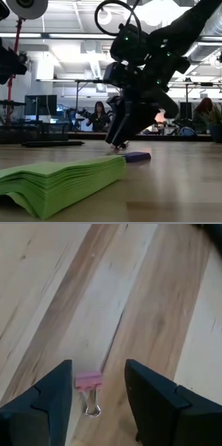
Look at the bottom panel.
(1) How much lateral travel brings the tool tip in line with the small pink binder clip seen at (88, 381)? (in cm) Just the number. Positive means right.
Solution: -0.7
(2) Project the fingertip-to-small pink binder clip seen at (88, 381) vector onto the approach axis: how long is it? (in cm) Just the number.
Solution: 0.5
